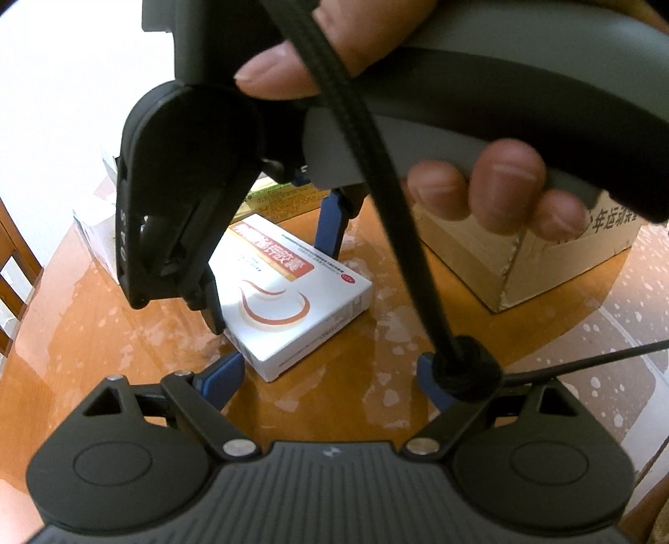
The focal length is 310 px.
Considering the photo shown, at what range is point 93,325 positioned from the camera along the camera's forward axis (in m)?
0.244

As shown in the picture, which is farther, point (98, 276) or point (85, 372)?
point (98, 276)

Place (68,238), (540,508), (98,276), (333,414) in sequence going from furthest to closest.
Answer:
1. (68,238)
2. (98,276)
3. (333,414)
4. (540,508)

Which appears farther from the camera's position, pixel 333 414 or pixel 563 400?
pixel 333 414

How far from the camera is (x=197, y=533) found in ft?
0.112

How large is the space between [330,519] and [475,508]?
2.6cm

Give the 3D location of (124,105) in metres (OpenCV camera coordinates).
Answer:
(-0.827, -0.705, 0.892)

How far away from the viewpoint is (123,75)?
81.1 cm

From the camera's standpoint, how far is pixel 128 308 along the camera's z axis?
0.263 metres

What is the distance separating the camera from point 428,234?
26.9 centimetres

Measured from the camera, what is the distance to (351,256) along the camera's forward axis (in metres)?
0.286

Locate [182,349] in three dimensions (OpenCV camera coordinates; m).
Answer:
(-0.118, 0.054, 0.224)

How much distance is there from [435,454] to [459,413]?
0.062 feet

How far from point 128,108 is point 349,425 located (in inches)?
53.14

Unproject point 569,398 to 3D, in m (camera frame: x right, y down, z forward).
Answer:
(0.072, 0.035, 0.068)

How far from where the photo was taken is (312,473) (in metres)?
0.053

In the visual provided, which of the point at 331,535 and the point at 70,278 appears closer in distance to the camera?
the point at 331,535

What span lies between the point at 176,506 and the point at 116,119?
1397 mm

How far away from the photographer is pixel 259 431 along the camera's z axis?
0.552 ft

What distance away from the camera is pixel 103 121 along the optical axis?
2.906 feet

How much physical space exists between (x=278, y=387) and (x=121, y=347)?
15.4 cm

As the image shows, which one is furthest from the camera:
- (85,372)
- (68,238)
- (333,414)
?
(68,238)

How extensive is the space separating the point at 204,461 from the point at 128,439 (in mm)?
20
